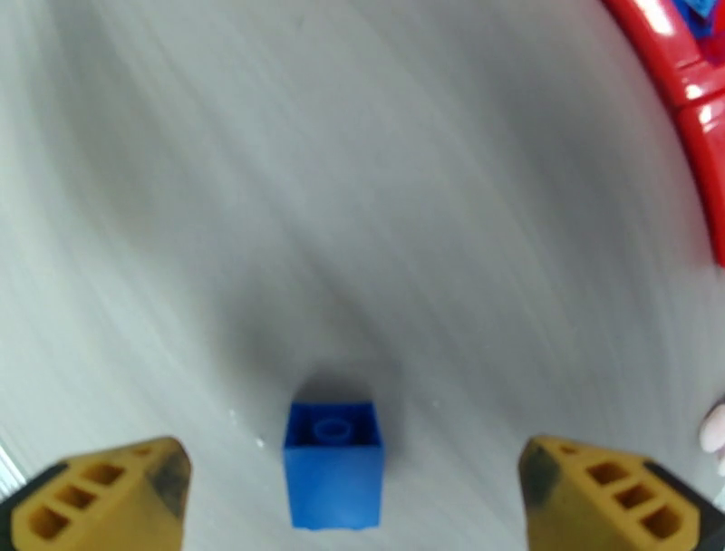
Input: How far from the camera would you say the point at column 251, row 198 is?
Output: ~12.4cm
Input: What distance is the point at column 586, row 159 from the camera at?
Output: ~13.0cm
Input: What's the range from the camera to the point at column 478, row 94?
Output: ~12.3cm
Input: Report the depth value at the point at column 190, row 455.
Output: ~13.7cm
Input: How distant is the point at column 478, row 94 from the point at column 572, row 72?
Output: ~5.2cm
Input: What's the distance between the point at column 586, row 159 and the point at column 64, row 220?
Output: ~21.8cm
